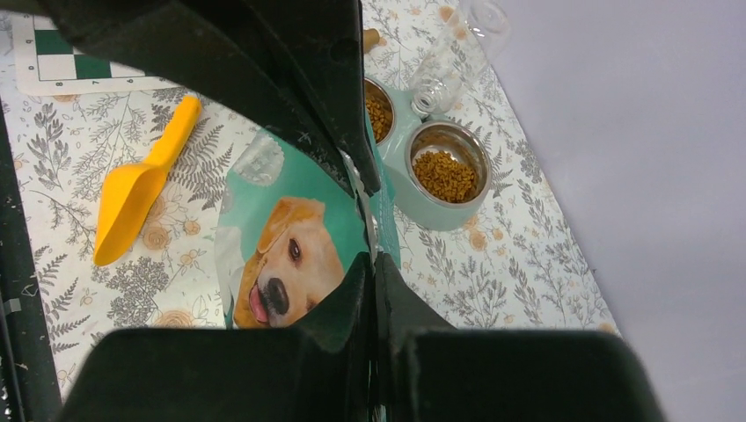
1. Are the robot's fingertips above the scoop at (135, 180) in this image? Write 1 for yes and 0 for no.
0
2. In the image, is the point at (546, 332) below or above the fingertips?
below
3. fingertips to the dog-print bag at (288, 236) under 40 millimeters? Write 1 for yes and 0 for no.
0
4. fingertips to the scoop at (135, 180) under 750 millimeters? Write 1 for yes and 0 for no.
1
